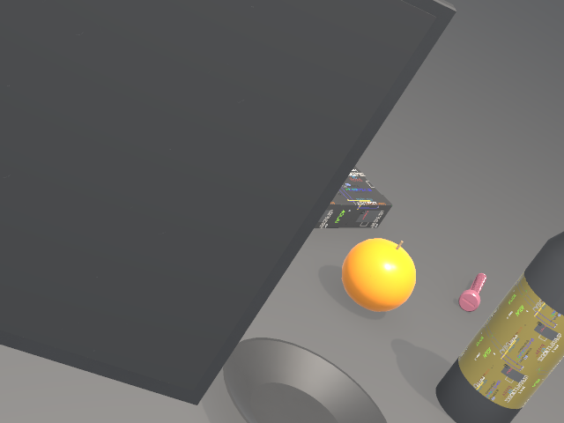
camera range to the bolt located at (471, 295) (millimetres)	1398
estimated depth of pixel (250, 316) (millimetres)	845
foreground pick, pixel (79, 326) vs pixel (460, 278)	pixel (79, 326)
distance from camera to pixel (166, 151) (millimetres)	764
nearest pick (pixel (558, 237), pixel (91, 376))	pixel (91, 376)
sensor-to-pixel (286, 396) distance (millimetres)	1087
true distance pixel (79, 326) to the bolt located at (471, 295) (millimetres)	664
